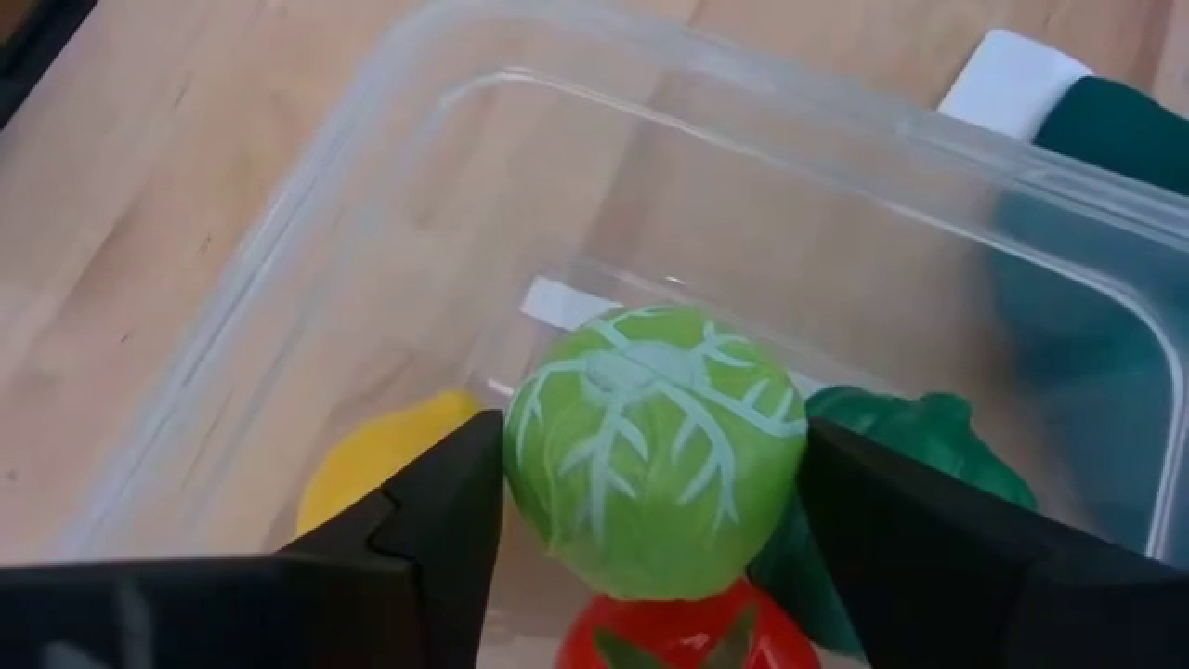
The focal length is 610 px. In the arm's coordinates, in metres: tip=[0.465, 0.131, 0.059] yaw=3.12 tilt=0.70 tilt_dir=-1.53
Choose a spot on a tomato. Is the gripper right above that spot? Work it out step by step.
Tomato: pixel (675, 630)
Spot straight below the gripper: (649, 440)
Gap right in the image ≈ 0.004 m
Gap up in the image ≈ -0.033 m
Image right, in the arm's axes = (cos(yaw), sin(yaw)) = (cos(3.12), sin(3.12)) = (-1.000, 0.022)
Image up, in the arm's axes = (-sin(yaw), cos(yaw)) = (-0.022, -1.000)
Move = gap right * image right + gap up * image up = 0.004 * (-1.000, 0.022) + (-0.033) * (-0.022, -1.000) = (-0.003, 0.033) m
Target = tip + move = (0.465, 0.131) + (-0.003, 0.033) = (0.462, 0.164) m
Distance to move = sqrt((-0.003)^2 + 0.033^2) = 0.033 m
Lined up (within 0.02 m)? 0.033 >= 0.02, so no
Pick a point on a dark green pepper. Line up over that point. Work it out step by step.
Dark green pepper: pixel (922, 428)
Spot straight below the gripper: (649, 440)
Gap right in the image ≈ 0.052 m
Gap up in the image ≈ 0.002 m
Image right, in the arm's axes = (cos(yaw), sin(yaw)) = (cos(3.12), sin(3.12)) = (-1.000, 0.022)
Image up, in the arm's axes = (-sin(yaw), cos(yaw)) = (-0.022, -1.000)
Move = gap right * image right + gap up * image up = 0.052 * (-1.000, 0.022) + 0.002 * (-0.022, -1.000) = (-0.052, -0.001) m
Target = tip + move = (0.465, 0.131) + (-0.052, -0.001) = (0.413, 0.130) m
Distance to move = sqrt((-0.052)^2 + (-0.001)^2) = 0.052 m
Lined up before the move (within 0.02 m)? 0.052 >= 0.02, so no
